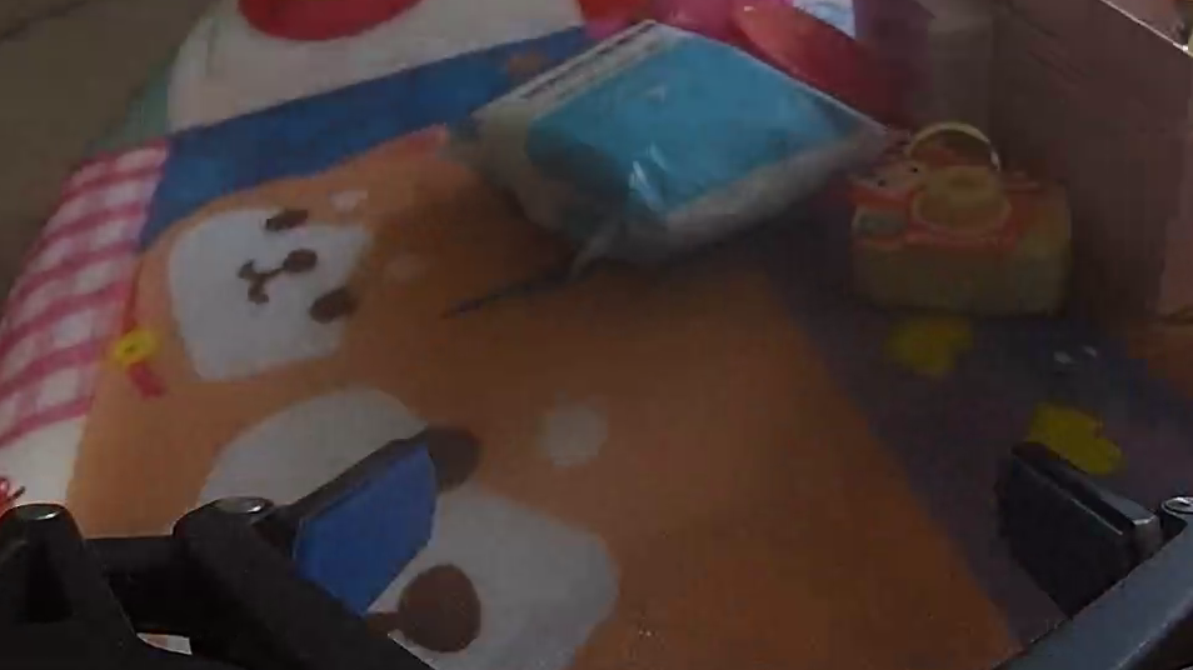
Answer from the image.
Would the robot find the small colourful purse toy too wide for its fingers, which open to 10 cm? No.
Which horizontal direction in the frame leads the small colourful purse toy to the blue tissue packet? left
